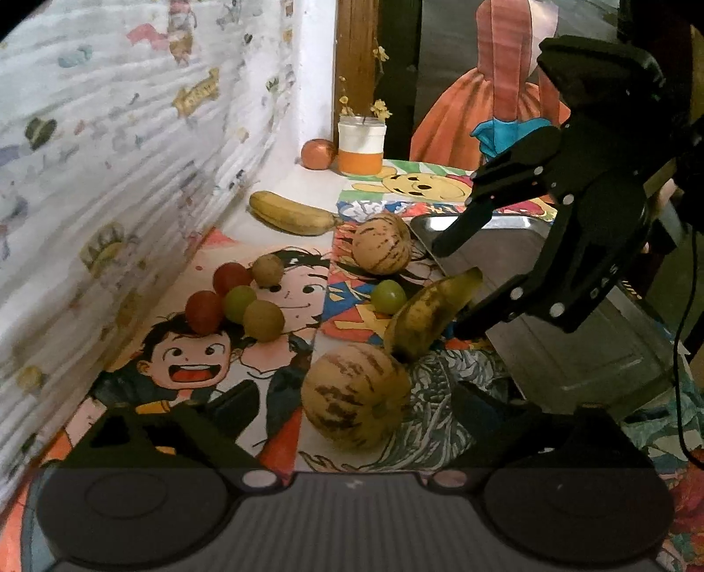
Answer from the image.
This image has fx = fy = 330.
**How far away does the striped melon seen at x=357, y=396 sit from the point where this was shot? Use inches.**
5.1 in

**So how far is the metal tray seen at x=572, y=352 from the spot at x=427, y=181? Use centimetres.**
41.4 cm

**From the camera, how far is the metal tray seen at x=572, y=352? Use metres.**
0.216 m

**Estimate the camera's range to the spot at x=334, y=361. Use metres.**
0.137 m

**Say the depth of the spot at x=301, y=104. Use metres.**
0.549 m

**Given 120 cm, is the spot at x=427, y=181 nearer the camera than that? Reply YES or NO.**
YES

